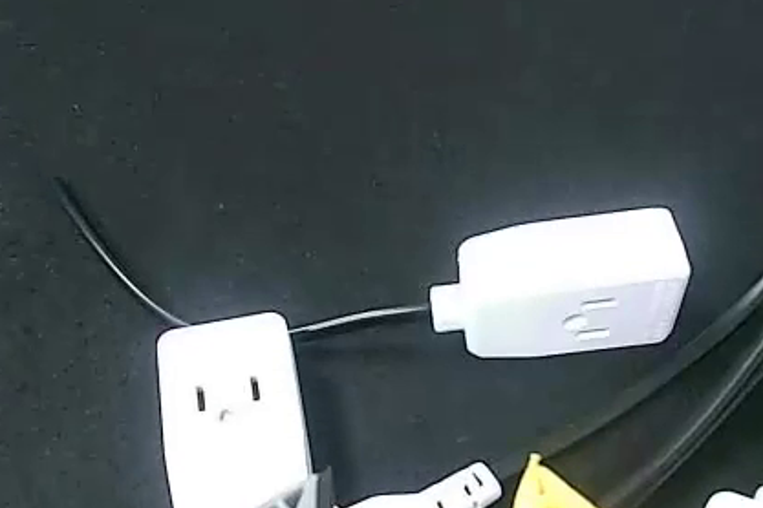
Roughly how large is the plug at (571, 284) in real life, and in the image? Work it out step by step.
True span ~ 5.6 cm
Edge pixels: (430, 300), (688, 271)
Apparent span = sqrt((688 - 430)**2 + (300 - 271)**2) = 260 px
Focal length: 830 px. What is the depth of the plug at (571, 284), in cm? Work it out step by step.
Distance = focal length * true span / apparent span = 830 * 5.6 / 260 = 17.9 cm
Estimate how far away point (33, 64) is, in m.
0.261
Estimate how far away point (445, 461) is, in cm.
18.8
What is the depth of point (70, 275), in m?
0.219
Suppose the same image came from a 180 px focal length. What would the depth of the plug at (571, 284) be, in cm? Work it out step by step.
Distance = focal length * true span / apparent span = 180 * 5.6 / 260 = 3.9 cm
